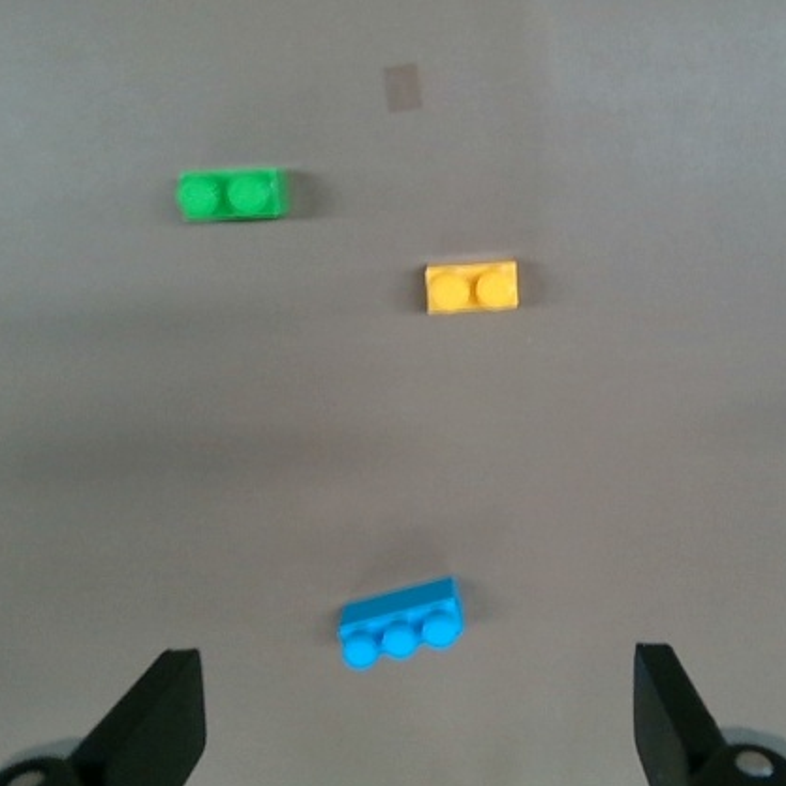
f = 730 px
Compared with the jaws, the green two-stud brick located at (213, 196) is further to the left in the image.
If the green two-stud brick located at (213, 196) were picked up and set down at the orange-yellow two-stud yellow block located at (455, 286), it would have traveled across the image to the right.
